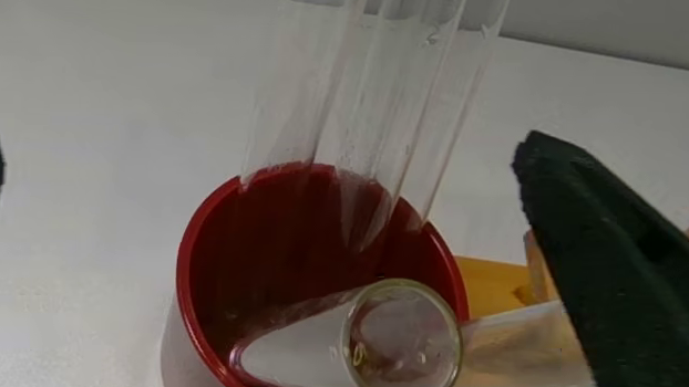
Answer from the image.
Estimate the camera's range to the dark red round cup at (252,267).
241 millimeters
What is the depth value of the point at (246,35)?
368 millimeters
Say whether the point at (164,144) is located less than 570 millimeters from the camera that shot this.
yes
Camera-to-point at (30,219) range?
277 millimeters
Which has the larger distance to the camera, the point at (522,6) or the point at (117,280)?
the point at (522,6)
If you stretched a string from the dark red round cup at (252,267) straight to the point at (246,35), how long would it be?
167 millimeters
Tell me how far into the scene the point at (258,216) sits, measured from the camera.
225 millimeters
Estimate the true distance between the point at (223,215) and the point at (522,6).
260 millimeters
